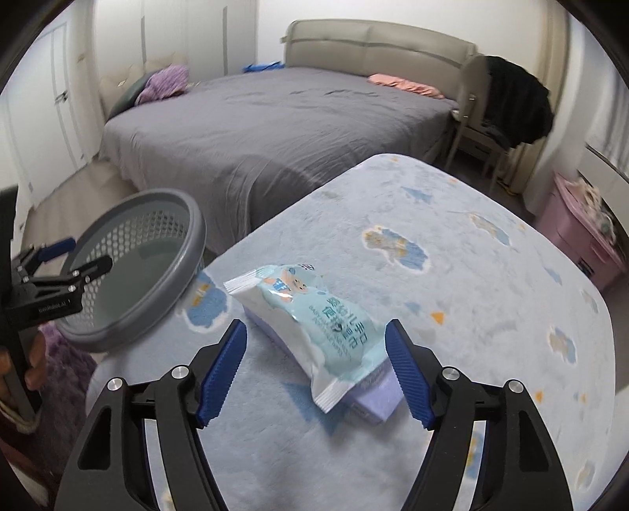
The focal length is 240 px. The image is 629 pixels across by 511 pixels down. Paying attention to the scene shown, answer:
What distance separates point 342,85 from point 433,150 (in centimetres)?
63.8

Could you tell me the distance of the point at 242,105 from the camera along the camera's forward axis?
2.009 feet

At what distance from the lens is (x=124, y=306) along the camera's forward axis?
0.358 metres

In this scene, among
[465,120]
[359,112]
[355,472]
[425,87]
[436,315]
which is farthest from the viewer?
[425,87]

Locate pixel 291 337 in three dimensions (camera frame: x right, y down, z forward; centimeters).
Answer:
(-1.5, 4.3, 14.5)

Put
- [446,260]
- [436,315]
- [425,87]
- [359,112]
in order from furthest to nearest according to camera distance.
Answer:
[425,87], [359,112], [446,260], [436,315]

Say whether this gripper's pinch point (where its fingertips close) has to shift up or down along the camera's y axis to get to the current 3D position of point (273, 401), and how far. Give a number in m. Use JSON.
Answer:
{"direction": "down", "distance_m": 0.068}

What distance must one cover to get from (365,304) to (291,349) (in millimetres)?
105

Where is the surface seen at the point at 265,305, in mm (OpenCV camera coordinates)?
(-33, 24, 153)

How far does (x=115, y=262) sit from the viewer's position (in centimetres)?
32.9

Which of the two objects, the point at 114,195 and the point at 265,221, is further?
the point at 114,195

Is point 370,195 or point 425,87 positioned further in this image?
point 425,87

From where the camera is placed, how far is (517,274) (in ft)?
0.878

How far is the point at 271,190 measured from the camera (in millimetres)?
354

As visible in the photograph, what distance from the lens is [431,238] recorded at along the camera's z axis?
11.72 inches

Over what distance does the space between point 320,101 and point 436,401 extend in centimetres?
86.3

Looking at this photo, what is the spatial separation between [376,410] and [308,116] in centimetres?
57.7

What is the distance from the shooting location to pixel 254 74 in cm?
151.4

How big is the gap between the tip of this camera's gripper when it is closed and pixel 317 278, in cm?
6.1

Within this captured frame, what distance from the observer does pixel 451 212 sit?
343 millimetres

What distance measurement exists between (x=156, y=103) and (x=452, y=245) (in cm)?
155.5

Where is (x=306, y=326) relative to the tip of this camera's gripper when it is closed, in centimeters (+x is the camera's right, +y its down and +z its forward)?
(-0.7, -0.2, 0.9)

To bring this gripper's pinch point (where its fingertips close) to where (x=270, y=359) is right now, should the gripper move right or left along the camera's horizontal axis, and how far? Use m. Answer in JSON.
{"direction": "left", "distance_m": 0.039}

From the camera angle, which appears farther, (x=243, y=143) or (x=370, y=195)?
(x=243, y=143)

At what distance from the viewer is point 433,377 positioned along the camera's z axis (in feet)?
0.238

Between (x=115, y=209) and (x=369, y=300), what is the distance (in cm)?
41.7

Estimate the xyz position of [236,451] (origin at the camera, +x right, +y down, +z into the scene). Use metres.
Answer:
(-0.061, 0.139, 0.138)
